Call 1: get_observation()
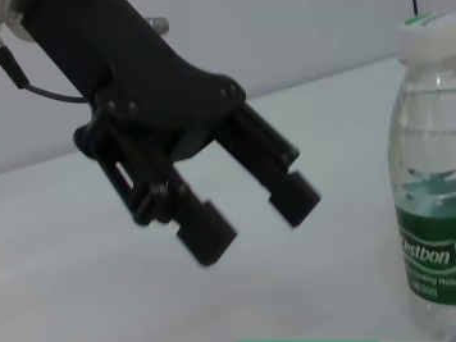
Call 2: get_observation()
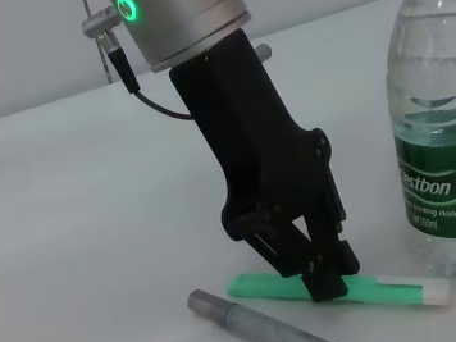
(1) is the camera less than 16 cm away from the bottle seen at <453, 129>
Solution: nope
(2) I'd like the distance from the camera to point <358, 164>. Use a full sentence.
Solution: In camera coordinates, point <358, 164> has a depth of 56.3 cm.
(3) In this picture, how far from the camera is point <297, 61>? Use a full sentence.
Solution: Along the camera's viewing axis, point <297, 61> is 81.0 cm out.
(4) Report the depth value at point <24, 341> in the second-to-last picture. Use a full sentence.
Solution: Along the camera's viewing axis, point <24, 341> in the second-to-last picture is 53.1 cm out.
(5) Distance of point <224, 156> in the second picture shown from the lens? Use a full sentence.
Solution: Measured from the camera, point <224, 156> in the second picture shown is 36.2 cm away.
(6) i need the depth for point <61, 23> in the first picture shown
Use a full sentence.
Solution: Along the camera's viewing axis, point <61, 23> in the first picture shown is 38.0 cm out.
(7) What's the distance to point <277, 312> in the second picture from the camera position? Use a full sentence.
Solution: From the lens, point <277, 312> in the second picture is about 42.0 cm away.
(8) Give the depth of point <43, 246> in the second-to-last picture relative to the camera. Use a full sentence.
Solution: The depth of point <43, 246> in the second-to-last picture is 66.8 cm.
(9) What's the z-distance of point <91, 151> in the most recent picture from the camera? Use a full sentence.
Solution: Point <91, 151> in the most recent picture has a depth from the camera of 70.7 cm.
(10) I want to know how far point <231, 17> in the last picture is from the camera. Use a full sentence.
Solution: Point <231, 17> in the last picture is at a depth of 34.2 cm.
